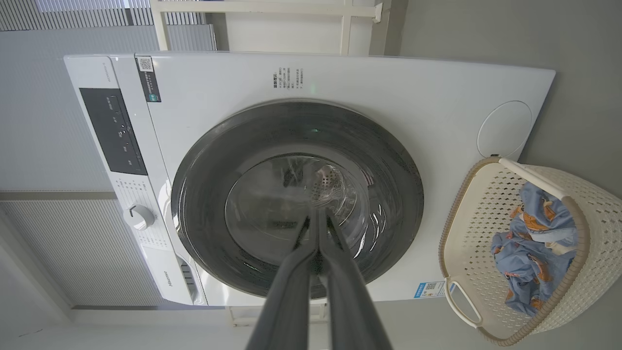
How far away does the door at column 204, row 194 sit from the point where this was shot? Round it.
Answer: About 43 centimetres.
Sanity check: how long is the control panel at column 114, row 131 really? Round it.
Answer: About 15 centimetres.
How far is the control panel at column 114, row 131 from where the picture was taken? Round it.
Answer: Maybe 39 centimetres.
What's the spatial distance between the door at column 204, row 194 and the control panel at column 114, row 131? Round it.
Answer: Roughly 18 centimetres.
